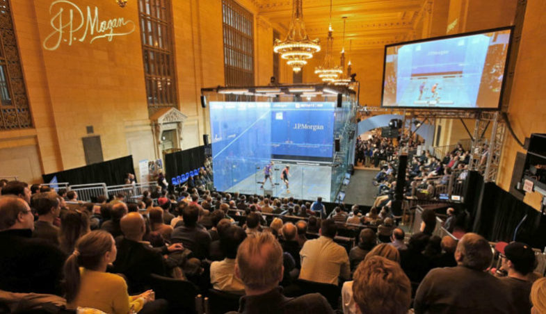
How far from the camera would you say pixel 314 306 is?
40.4 inches

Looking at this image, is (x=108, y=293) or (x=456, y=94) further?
(x=456, y=94)

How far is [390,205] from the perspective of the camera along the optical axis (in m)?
7.68

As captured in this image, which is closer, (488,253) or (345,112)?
(488,253)

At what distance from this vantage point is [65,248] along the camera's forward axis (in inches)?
79.4

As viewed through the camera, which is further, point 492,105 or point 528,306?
point 492,105

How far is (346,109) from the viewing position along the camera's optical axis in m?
10.7

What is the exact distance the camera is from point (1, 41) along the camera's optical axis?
617cm

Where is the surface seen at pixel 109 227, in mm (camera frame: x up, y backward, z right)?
(-792, -2805, -1834)

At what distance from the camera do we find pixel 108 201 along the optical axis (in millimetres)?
5562

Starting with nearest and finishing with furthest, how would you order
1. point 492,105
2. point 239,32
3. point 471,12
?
1. point 492,105
2. point 471,12
3. point 239,32

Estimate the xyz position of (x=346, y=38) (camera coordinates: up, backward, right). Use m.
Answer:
(11.34, -23.89, 6.98)

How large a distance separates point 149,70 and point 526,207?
12358 mm

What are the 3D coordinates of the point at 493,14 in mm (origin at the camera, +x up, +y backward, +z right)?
(4417, -7723, 6813)

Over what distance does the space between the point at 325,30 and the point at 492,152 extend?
1873cm

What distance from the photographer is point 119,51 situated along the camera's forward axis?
8.88 m

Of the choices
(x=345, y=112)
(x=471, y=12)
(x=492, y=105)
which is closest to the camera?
(x=492, y=105)

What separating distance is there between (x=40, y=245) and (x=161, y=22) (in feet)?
37.9

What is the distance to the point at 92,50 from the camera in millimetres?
8047

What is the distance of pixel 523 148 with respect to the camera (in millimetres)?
5266

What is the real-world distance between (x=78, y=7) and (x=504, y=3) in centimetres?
1289

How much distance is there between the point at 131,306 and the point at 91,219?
7.61ft

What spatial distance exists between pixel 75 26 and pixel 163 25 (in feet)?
12.8
